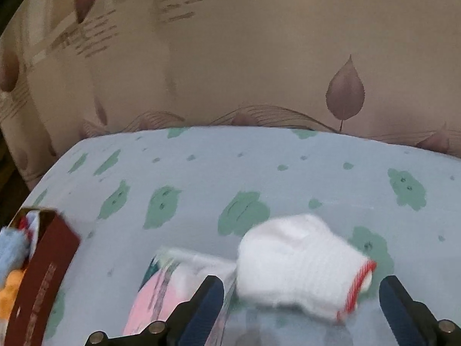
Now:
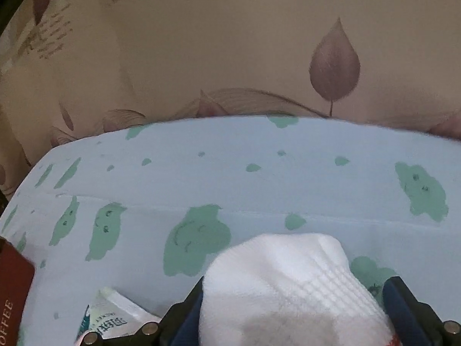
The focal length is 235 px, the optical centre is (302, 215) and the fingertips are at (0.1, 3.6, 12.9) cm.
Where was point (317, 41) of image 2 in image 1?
[333, 73]
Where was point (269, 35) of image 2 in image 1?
[297, 66]
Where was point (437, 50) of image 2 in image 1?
[425, 82]
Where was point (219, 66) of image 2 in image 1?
[255, 86]
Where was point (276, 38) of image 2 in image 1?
[302, 69]
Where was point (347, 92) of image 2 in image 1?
[354, 113]
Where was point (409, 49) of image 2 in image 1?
[403, 81]
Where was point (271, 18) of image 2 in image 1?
[299, 53]
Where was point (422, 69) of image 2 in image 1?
[412, 97]
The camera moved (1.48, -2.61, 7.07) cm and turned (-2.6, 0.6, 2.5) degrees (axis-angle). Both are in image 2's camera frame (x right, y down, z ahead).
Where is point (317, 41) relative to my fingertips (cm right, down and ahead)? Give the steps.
Same point in image 1: (333, 73)
Lens distortion: too large to triangulate
Estimated depth ≈ 18.5 cm
Right of the camera ≈ 1.5 cm
Down from the camera ≈ -17.2 cm
From the fingertips = (right, down, depth) - fingertips = (1.5, -17.2, 18.5) - (0.1, 3.6, 12.9) = (1.4, -20.8, 5.6) cm
If I closed now, would that point be between the fingertips? no
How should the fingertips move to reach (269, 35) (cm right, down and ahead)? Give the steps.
Same point in image 1: (297, 66)
Lens distortion: too large to triangulate
Estimated depth ≈ 18.2 cm
Right of the camera ≈ -3.2 cm
Down from the camera ≈ -17.9 cm
From the fingertips = (right, down, depth) - fingertips = (-3.2, -17.9, 18.2) - (0.1, 3.6, 12.9) = (-3.3, -21.5, 5.3) cm
If I closed now, would that point be between the fingertips? no
